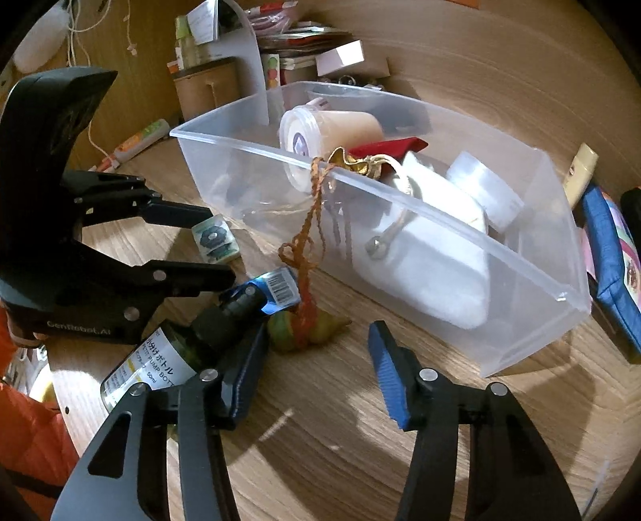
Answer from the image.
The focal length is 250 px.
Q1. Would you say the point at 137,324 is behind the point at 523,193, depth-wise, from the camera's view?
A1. No.

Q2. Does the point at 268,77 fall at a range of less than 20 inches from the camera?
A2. Yes.

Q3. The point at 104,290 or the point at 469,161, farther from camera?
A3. The point at 469,161.

